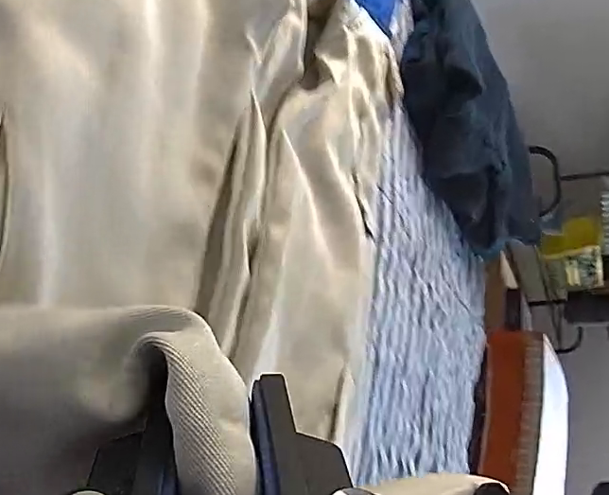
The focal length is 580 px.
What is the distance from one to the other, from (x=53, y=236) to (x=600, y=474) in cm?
376.4

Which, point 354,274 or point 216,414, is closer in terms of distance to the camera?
point 216,414

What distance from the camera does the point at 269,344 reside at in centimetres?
28.5

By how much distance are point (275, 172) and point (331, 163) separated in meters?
0.071

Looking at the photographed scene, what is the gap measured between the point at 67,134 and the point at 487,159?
552 mm

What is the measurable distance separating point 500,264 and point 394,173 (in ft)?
6.206

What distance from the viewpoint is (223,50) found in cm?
26.0

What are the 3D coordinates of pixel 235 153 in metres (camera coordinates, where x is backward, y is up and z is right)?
(-0.268, 0.043, -0.031)

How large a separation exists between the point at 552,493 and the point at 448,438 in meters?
1.932

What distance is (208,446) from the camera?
9.4 cm

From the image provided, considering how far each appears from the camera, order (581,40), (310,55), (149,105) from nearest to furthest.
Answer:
(149,105), (310,55), (581,40)

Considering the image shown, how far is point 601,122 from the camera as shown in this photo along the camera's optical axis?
232.7cm

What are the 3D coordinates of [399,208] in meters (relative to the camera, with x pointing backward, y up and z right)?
(-0.518, 0.034, 0.085)

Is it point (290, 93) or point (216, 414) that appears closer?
point (216, 414)

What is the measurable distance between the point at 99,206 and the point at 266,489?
13.3cm

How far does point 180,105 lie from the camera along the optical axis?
238mm

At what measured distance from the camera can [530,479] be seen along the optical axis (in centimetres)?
175.8

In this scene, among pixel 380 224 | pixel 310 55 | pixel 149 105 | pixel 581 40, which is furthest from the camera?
pixel 581 40

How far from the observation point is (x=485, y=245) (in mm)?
710

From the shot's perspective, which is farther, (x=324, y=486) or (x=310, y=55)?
(x=310, y=55)

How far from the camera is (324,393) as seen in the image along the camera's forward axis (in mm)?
332

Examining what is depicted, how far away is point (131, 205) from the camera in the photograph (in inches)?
8.34

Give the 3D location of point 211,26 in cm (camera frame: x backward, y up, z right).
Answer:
(-25.5, 10.2, -4.1)
